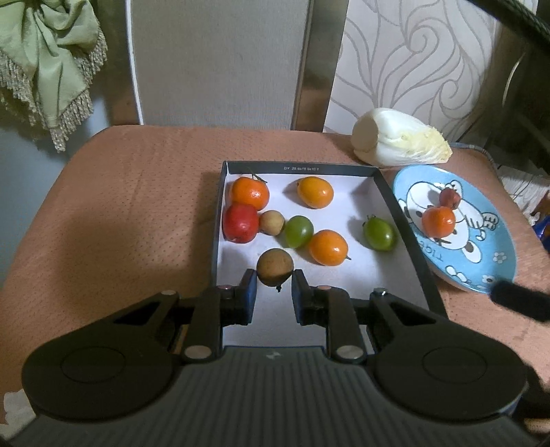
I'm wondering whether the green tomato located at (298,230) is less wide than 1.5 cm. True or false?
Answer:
false
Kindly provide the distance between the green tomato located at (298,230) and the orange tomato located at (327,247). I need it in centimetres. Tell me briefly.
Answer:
Estimated: 3.0 cm.
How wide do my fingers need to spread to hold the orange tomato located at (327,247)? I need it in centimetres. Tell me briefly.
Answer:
Best guess: 3.3 cm.
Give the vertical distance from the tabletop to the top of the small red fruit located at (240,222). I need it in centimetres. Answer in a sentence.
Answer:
It reaches 3.1 cm.
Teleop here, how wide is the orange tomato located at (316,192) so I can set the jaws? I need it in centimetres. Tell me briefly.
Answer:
About 3.6 cm, judging by the image.
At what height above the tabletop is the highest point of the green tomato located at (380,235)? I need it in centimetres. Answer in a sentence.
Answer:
Its top is 2.6 cm up.
